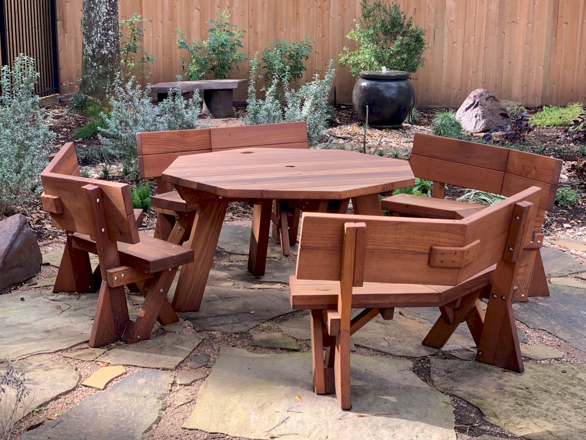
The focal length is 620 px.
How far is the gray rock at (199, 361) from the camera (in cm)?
280.3
